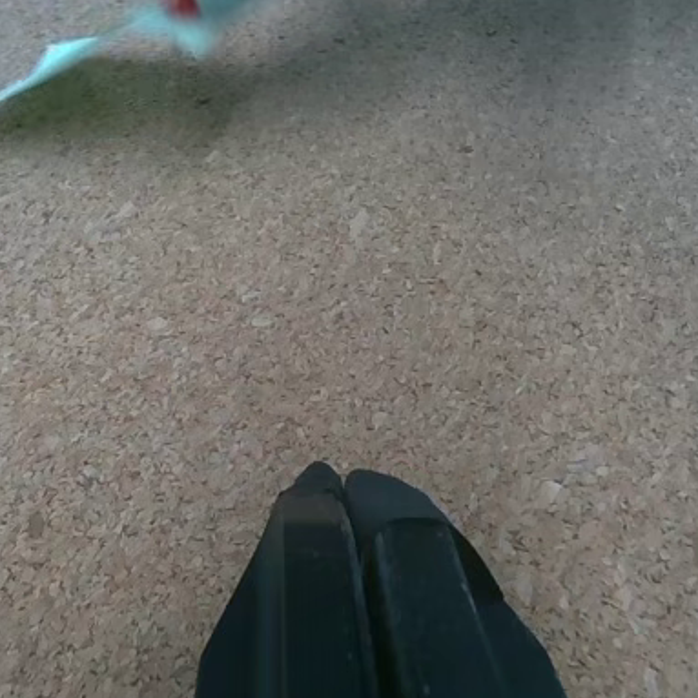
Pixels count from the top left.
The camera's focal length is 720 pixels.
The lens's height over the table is 9.2 centimeters.
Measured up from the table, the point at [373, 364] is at 0.0 centimeters.
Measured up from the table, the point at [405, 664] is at 3.0 centimeters.
